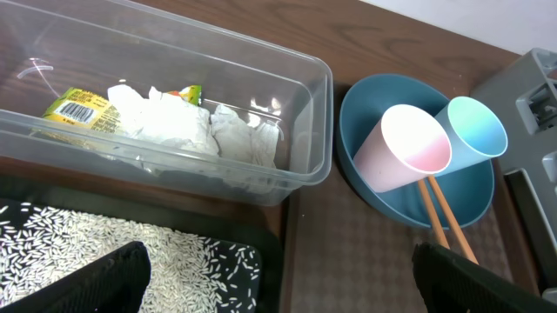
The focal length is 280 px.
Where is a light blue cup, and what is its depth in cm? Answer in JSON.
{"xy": [473, 125], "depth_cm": 33.2}
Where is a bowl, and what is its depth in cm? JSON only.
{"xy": [384, 90], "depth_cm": 37.6}
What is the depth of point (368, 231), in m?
0.308
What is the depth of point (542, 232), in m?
0.344
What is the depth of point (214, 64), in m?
0.286
